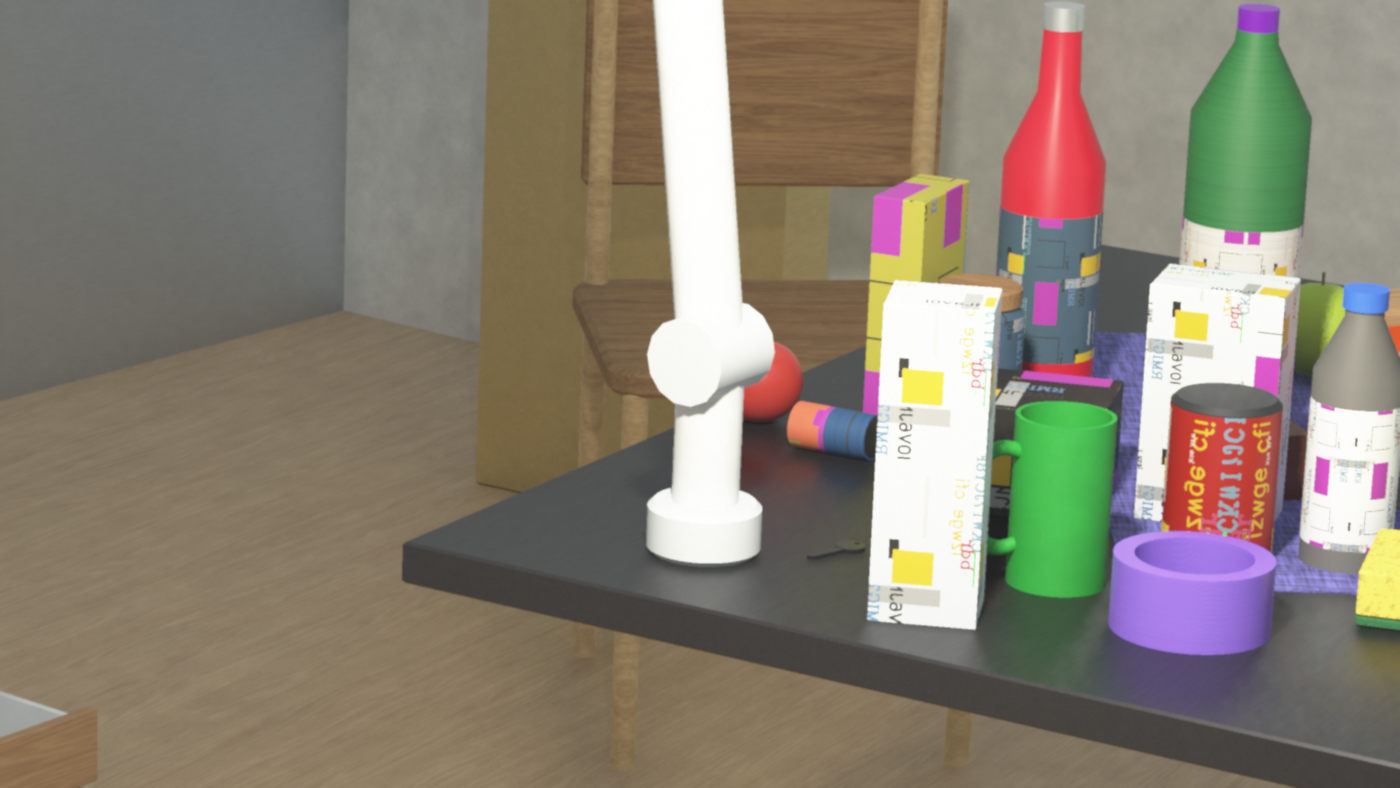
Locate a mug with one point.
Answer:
(1058, 498)

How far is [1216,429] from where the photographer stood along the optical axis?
2.798 m

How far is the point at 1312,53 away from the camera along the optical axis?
18.189 feet

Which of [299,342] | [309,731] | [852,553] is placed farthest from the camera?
[299,342]

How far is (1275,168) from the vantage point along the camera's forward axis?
10.104 ft

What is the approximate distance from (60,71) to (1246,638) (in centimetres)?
366.8

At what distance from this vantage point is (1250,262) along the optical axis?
309.6cm

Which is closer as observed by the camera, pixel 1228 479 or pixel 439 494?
pixel 1228 479

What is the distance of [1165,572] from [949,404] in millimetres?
170

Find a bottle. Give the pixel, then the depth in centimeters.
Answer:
(1352, 437), 280.6 centimeters

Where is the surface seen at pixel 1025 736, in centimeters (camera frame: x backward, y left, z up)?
(-492.7, -37.4, -39.3)

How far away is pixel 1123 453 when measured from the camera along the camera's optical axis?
308.4 centimetres

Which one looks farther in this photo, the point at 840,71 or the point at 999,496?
the point at 840,71

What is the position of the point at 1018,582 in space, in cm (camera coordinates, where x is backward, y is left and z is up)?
(-277.2, -20.6, -12.2)

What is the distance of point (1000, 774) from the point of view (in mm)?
4804

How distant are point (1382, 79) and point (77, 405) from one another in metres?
1.904

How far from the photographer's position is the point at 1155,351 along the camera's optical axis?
289.6 centimetres

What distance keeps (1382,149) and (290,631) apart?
5.027 ft

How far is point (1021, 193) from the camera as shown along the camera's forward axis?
3.134 meters
